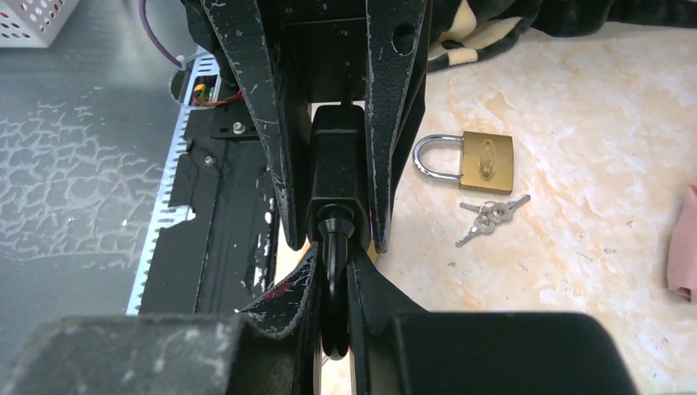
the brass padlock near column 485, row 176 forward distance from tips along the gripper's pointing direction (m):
0.163
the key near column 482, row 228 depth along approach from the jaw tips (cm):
11.8
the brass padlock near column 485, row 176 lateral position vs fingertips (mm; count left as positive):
-139
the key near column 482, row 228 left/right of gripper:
right
